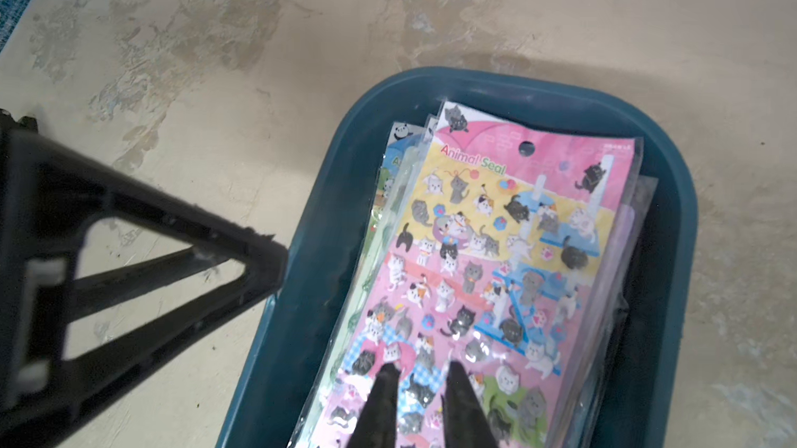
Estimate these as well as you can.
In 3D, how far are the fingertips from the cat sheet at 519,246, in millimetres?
93

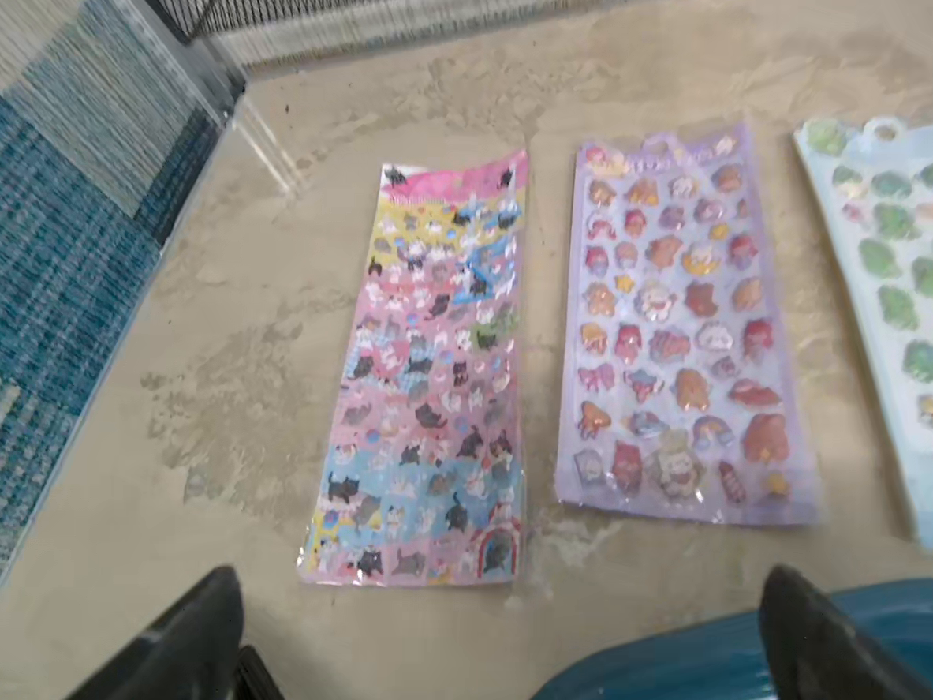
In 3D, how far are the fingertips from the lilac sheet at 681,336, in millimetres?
167

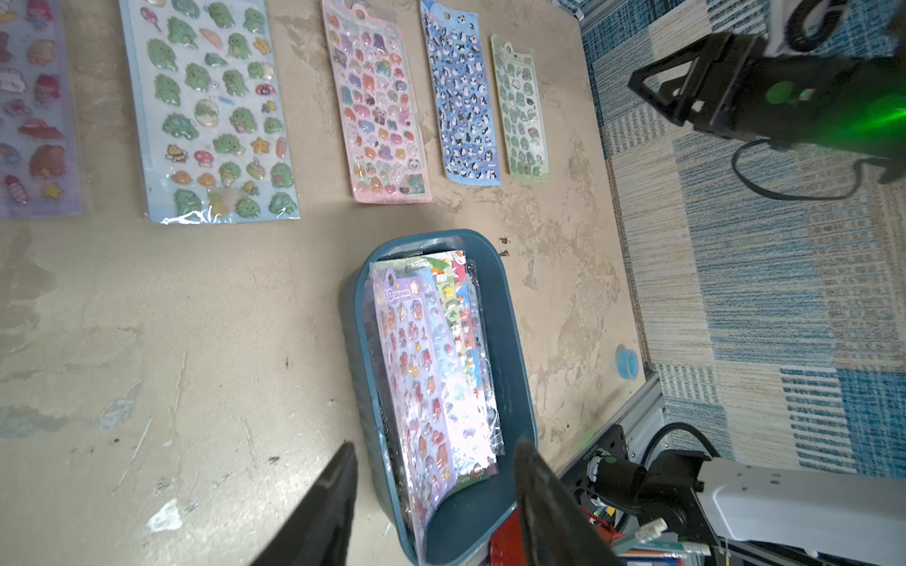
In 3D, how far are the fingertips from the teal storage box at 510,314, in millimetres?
239

